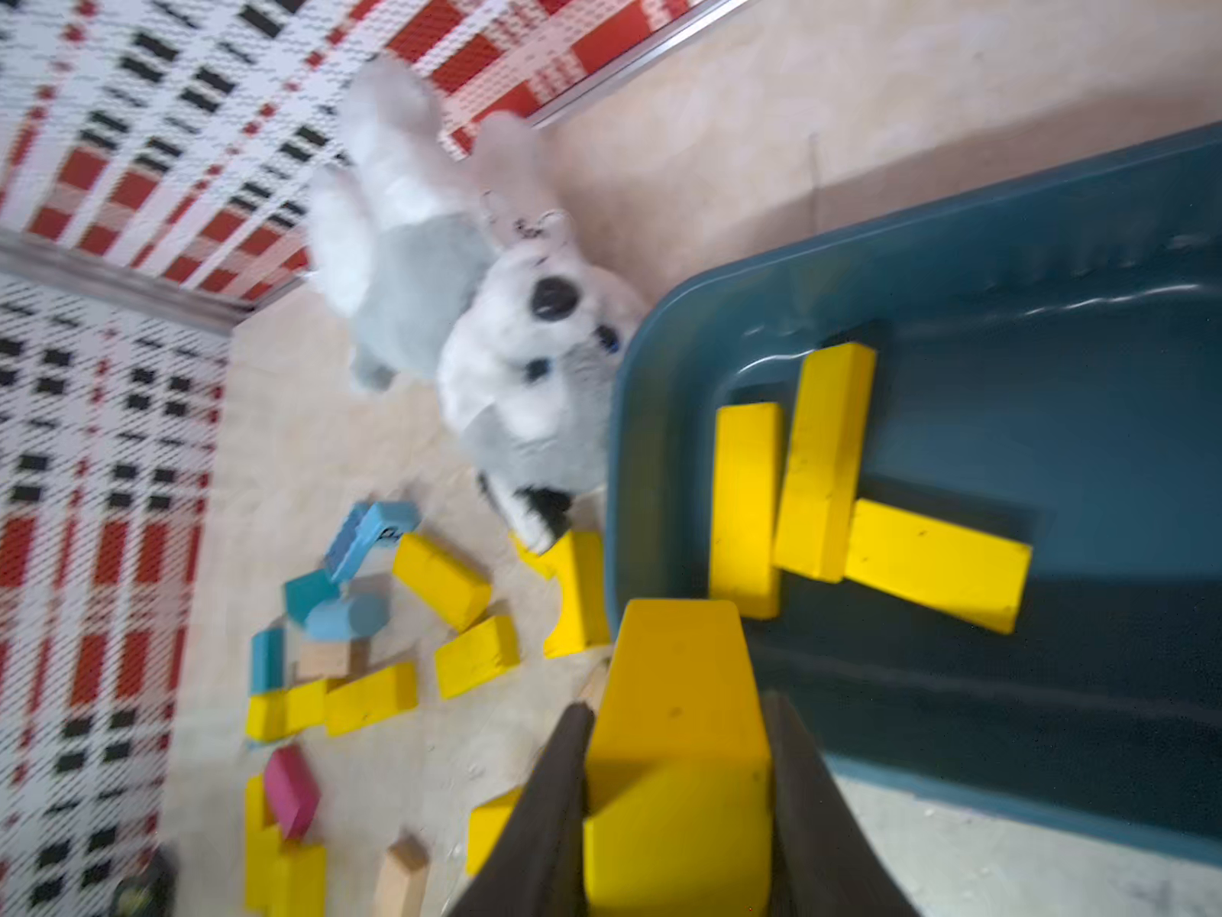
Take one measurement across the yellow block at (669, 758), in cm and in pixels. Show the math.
Actual size ≈ 2.6 cm
Edge pixels: (585, 758), (771, 758)
Size in pixels = 771 - 585 = 186 px
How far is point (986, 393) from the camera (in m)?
0.202
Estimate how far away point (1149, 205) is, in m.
0.147
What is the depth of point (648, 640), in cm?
10.0
